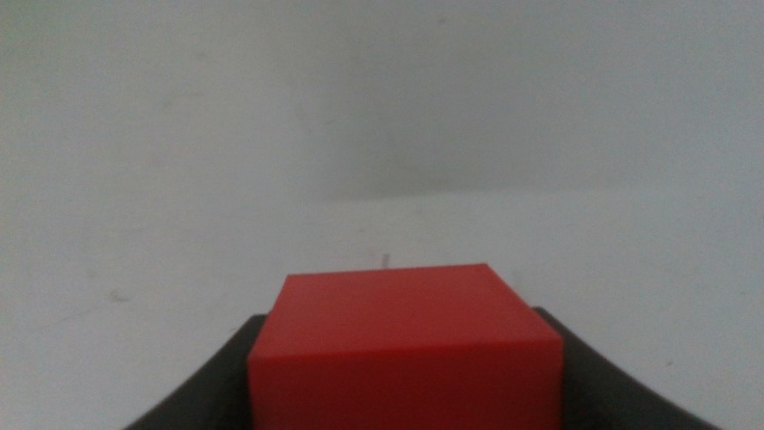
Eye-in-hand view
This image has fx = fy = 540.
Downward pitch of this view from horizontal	81°
